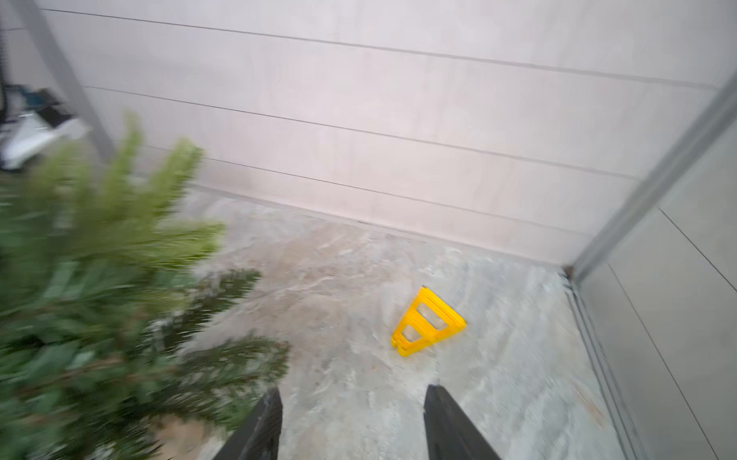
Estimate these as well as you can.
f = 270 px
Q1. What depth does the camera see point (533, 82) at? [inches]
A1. Approx. 17.9 inches

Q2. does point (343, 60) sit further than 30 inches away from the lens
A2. Nope

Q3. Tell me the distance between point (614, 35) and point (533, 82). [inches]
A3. Approx. 3.9 inches

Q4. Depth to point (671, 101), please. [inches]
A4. Approx. 17.1 inches

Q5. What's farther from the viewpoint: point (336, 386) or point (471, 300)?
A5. Point (471, 300)

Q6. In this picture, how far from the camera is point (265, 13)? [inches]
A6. Approx. 18.3 inches

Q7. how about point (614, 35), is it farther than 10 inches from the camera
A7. Yep

